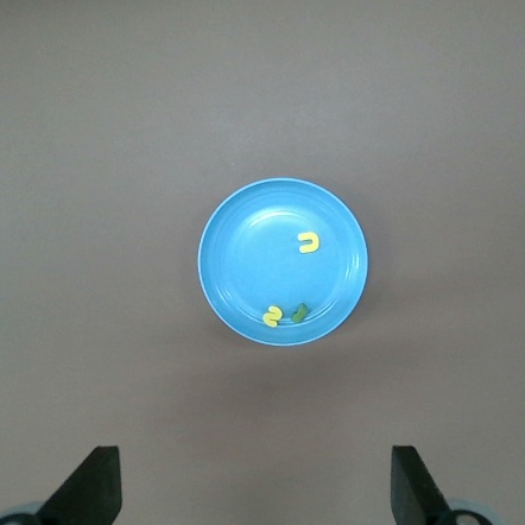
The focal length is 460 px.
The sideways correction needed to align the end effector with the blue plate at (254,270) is 29 mm left.
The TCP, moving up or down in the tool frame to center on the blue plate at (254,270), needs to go 42 mm up.
